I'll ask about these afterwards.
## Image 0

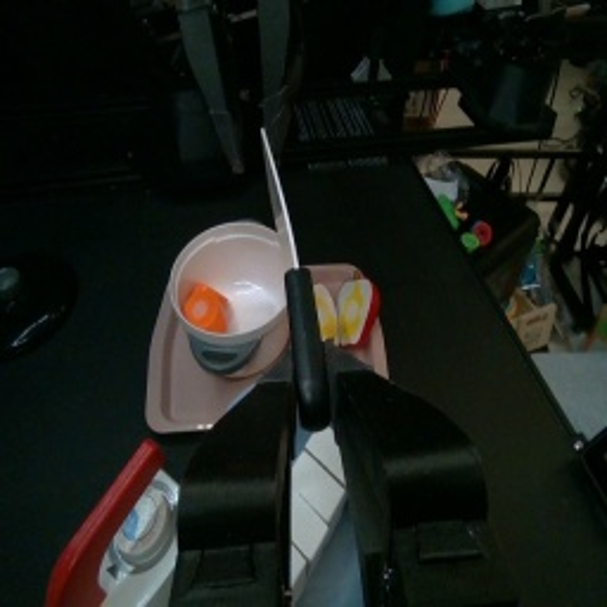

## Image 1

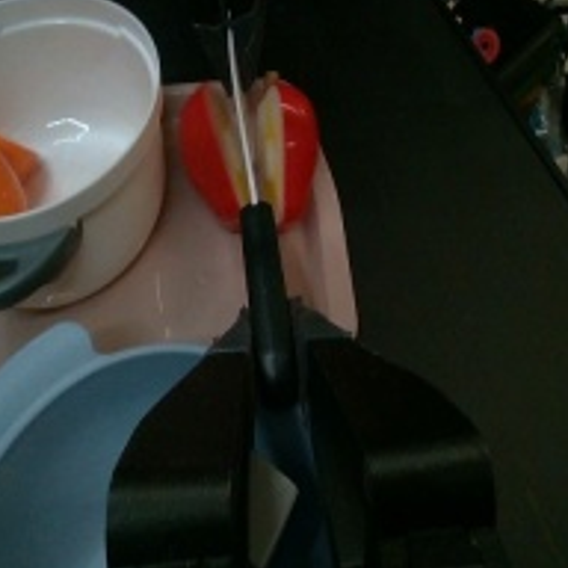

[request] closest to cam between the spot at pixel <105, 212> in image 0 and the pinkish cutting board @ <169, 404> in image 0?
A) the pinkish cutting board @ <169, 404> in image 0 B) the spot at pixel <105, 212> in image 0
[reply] A) the pinkish cutting board @ <169, 404> in image 0
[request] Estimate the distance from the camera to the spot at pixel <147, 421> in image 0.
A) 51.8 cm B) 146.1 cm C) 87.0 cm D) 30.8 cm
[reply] D) 30.8 cm
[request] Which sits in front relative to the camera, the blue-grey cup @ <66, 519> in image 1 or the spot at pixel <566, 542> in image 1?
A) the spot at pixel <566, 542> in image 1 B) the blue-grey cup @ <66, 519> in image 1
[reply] B) the blue-grey cup @ <66, 519> in image 1
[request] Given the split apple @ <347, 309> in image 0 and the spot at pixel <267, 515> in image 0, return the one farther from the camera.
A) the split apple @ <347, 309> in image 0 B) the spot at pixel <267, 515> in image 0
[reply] A) the split apple @ <347, 309> in image 0
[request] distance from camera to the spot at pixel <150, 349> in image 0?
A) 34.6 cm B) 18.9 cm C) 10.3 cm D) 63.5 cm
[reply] A) 34.6 cm
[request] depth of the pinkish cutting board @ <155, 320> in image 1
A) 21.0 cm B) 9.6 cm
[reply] A) 21.0 cm
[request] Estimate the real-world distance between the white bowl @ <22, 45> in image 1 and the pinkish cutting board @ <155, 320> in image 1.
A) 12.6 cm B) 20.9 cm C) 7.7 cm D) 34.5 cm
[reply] A) 12.6 cm
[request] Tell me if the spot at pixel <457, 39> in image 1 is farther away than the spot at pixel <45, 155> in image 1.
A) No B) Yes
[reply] B) Yes
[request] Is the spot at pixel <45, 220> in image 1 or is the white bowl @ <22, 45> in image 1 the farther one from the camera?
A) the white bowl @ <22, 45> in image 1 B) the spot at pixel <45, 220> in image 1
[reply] A) the white bowl @ <22, 45> in image 1
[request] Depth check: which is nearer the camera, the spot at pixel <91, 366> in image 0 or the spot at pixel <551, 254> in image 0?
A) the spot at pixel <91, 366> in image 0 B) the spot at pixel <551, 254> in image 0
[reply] A) the spot at pixel <91, 366> in image 0
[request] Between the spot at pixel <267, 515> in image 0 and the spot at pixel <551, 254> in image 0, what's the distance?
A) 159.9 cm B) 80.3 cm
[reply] A) 159.9 cm
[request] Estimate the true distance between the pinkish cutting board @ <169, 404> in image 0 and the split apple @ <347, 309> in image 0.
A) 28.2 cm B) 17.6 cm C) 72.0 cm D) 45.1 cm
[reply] B) 17.6 cm
